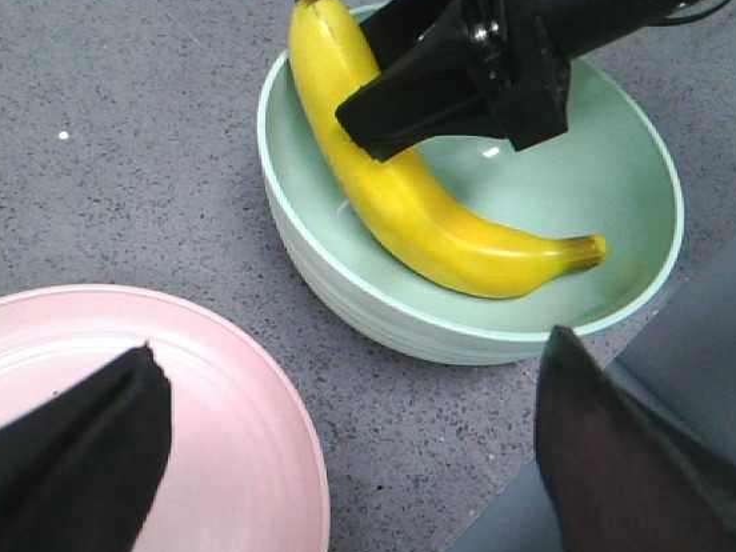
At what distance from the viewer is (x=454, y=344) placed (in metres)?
0.25

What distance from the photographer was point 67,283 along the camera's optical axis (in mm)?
323

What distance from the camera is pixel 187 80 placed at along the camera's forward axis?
0.41m

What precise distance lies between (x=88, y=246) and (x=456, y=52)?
8.41 inches

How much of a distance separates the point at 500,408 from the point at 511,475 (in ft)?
0.11

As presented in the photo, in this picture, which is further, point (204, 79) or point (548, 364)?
point (204, 79)

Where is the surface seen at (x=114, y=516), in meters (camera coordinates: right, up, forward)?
(-0.036, -0.034, 0.094)

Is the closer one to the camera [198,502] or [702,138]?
[198,502]

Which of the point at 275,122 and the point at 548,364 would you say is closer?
the point at 548,364

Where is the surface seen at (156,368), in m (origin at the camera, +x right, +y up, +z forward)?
(-0.034, -0.015, 0.107)

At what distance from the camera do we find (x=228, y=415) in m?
0.30

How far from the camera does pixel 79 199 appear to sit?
349mm

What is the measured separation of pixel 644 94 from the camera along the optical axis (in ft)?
1.62

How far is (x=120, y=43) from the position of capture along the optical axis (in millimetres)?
416

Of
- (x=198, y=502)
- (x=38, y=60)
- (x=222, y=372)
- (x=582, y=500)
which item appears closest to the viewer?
(x=582, y=500)

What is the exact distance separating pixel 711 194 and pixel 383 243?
0.864 ft

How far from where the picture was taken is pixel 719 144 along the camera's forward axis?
480 mm

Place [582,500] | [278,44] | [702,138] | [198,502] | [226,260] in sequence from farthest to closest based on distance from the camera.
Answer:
[702,138], [278,44], [226,260], [198,502], [582,500]

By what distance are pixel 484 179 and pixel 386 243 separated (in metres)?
0.09

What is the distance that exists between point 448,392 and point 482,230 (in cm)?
8.4

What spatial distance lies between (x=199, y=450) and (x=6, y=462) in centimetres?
22.2

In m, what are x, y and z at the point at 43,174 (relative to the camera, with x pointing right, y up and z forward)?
(-0.174, 0.055, 0.353)

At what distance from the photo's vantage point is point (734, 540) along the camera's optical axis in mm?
68
